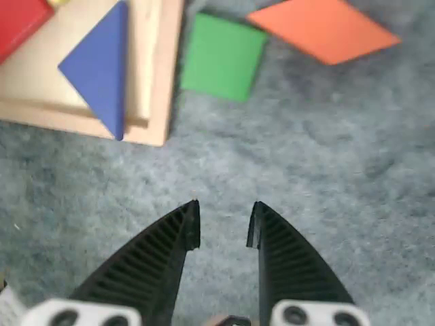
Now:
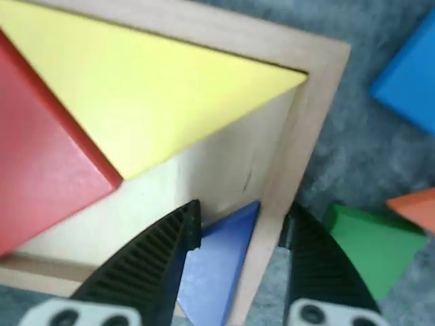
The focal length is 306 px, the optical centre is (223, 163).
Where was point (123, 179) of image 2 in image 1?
[54, 14]
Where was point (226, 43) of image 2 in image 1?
out of view
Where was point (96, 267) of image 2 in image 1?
[45, 102]
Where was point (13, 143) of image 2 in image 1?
out of view
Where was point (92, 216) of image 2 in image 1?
[37, 54]
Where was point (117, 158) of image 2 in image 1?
out of view
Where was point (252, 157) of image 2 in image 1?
out of view
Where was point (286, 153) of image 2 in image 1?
out of view
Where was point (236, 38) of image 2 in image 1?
out of view
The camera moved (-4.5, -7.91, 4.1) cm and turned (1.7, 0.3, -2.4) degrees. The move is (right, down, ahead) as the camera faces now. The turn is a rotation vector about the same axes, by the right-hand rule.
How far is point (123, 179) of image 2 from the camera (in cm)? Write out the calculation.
Same point in image 1: (54, 14)
Lens distortion: small
Without the rotation = (54, 14) rotated by (-1.7, -0.3, 2.4) degrees = (60, 18)
Shift in y = 18 - 179 = -161 px
Pixels from centre = 18 - 163 = -145 px
Depth = (focal length * move down - pixels from centre * move ahead) / shift = (306 * (-7.91) - (-145) * 4.1) / (-161) = (-2420.46 - (-594.5)) / (-161) = -1825.96 / (-161) = 11.3 cm
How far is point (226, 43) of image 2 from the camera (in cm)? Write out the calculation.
Same point in image 1: out of view, so can't triangulate
Estimated depth ≈ 9.1 cm
